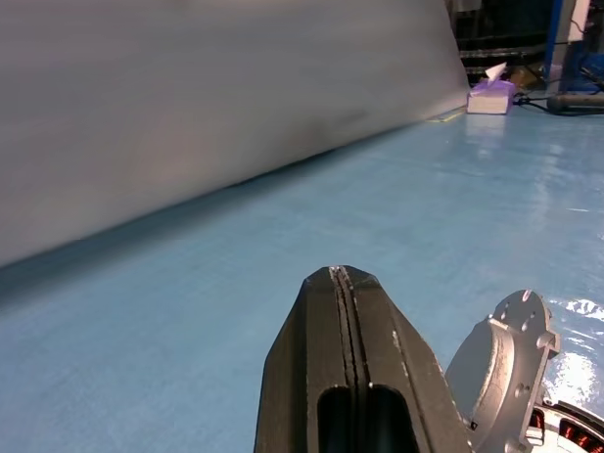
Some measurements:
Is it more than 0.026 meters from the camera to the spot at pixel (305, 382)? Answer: yes
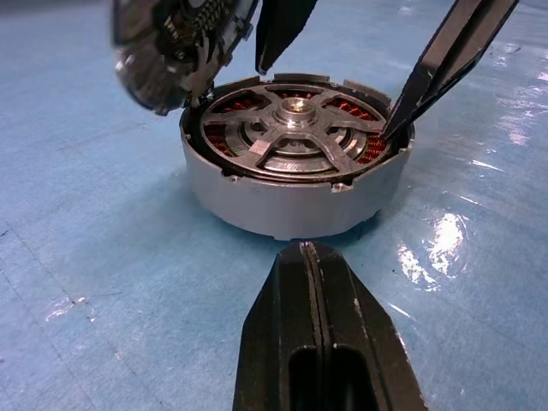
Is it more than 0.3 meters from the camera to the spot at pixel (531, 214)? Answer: no
